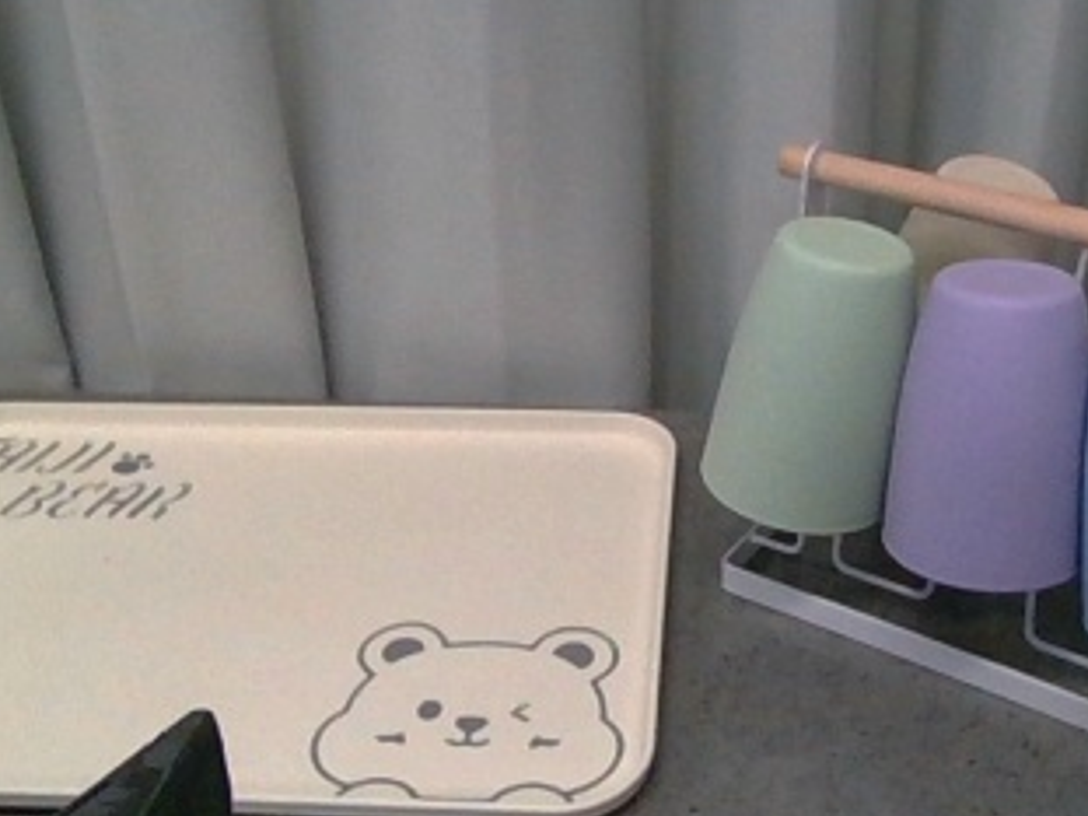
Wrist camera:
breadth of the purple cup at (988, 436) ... 2.6in
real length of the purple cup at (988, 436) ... 4.7in
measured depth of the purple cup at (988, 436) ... 19.1in
